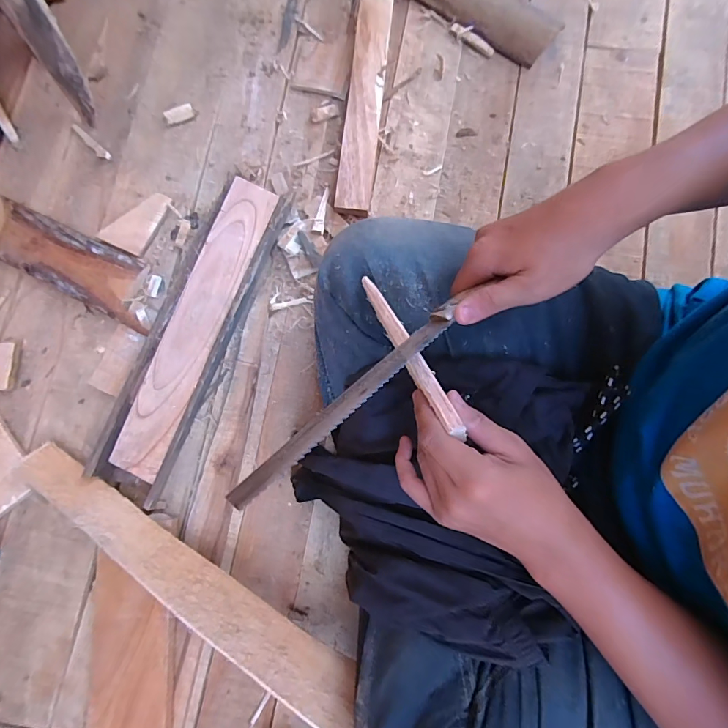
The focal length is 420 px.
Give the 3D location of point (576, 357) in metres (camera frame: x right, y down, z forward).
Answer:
(0.186, -0.006, 0.362)

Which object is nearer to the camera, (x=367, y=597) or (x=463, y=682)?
(x=463, y=682)

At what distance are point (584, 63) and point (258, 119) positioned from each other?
495 millimetres

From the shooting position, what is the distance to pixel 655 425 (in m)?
0.304

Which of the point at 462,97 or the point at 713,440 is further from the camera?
the point at 462,97

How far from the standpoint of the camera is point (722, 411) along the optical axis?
0.254m

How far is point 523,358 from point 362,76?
1.543 ft

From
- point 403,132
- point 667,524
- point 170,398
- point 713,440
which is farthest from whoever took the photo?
point 403,132

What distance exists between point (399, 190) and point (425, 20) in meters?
0.286

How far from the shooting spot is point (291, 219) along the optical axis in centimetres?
58.5

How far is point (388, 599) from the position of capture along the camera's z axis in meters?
0.339

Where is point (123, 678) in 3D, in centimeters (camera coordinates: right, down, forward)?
(-27.3, 35.6, 47.1)

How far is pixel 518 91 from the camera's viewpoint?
62.0 cm

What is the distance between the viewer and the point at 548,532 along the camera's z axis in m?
0.268

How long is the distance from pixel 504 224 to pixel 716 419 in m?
0.184

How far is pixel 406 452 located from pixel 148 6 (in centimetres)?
81.6

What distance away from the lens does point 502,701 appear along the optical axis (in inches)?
12.12

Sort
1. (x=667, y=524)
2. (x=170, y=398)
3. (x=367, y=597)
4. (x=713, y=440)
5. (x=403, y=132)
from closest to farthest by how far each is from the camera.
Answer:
1. (x=713, y=440)
2. (x=667, y=524)
3. (x=367, y=597)
4. (x=170, y=398)
5. (x=403, y=132)

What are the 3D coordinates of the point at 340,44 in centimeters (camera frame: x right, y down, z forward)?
(-3.5, -48.2, 62.6)

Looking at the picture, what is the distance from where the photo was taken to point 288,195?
0.547 metres

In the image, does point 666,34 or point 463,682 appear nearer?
point 463,682

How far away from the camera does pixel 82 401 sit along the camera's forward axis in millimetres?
550

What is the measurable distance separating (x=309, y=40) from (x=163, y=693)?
0.893 m
